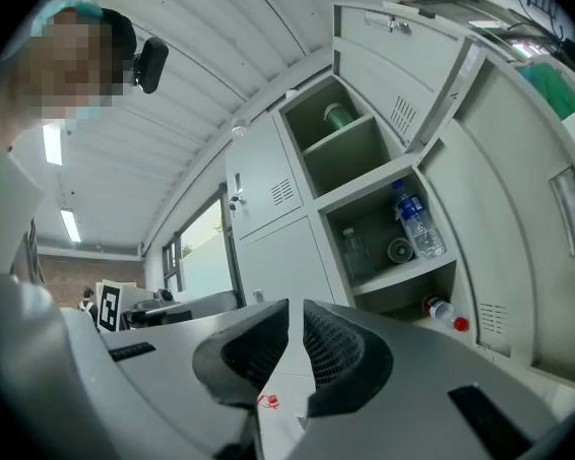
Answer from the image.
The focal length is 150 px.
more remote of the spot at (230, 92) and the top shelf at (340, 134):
the spot at (230, 92)
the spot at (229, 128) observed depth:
4.4 ft
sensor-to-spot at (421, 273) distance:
0.9 ft
